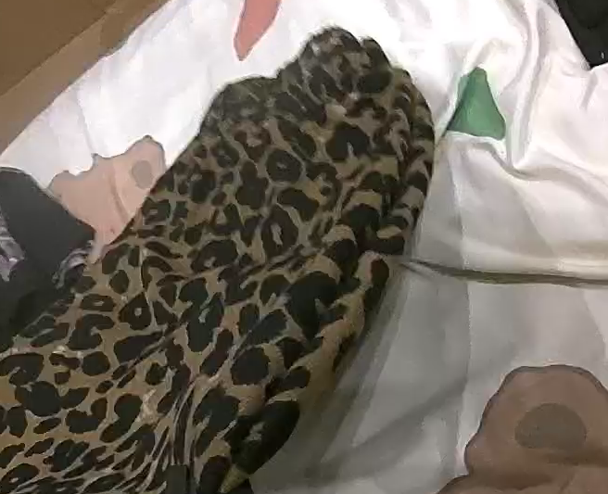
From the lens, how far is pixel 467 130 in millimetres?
390

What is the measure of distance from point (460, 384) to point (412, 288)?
0.200 ft

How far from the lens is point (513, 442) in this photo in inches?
12.85

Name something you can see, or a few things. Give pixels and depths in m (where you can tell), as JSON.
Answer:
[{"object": "bedsheet", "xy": [542, 248], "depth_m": 0.344}, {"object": "spotted garment", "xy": [218, 285]}]

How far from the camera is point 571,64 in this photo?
0.36 meters

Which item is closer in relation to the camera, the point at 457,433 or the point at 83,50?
the point at 457,433

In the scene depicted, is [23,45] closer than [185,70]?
No

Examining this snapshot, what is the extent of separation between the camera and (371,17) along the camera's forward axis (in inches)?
18.31

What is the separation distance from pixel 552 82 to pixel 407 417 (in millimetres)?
202

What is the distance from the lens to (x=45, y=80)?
0.83 metres

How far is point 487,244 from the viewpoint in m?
0.36

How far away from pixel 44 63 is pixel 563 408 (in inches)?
31.07

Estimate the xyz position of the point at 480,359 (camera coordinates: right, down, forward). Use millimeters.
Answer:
(94, 57, 351)

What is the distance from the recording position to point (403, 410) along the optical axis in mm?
363

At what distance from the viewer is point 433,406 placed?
35.6 centimetres

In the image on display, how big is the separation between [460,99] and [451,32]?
5.2 centimetres

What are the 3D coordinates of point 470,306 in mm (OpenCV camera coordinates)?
(90, 31, 363)

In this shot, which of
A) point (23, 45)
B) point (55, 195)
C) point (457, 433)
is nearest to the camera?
point (457, 433)
